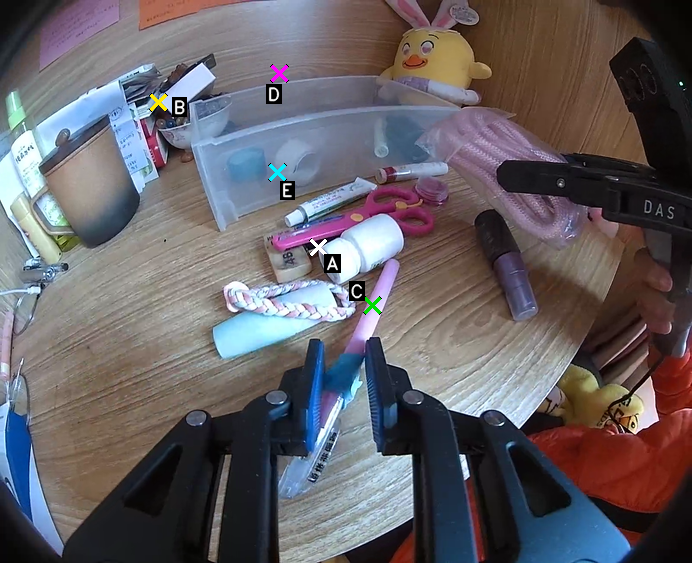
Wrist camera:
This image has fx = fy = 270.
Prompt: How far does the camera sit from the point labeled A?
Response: Estimated at 17.7cm.

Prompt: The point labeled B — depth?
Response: Somewhere near 21.5cm.

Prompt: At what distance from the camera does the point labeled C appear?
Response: About 14.6cm from the camera.

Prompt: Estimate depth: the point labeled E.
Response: Estimated at 18.8cm.

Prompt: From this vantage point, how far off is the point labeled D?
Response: Looks like 31.9cm.

